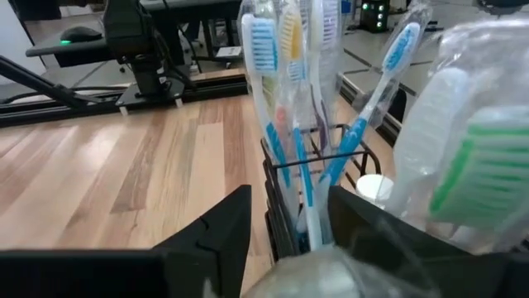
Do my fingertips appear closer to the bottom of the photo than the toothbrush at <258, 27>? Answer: Yes.
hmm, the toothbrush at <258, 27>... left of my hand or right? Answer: Left.
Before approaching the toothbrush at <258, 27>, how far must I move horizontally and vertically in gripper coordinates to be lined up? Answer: 0.6 in to the left and 2.6 in up.
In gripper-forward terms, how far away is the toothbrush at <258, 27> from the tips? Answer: 2.2 in.
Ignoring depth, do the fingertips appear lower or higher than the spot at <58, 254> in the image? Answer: Higher.
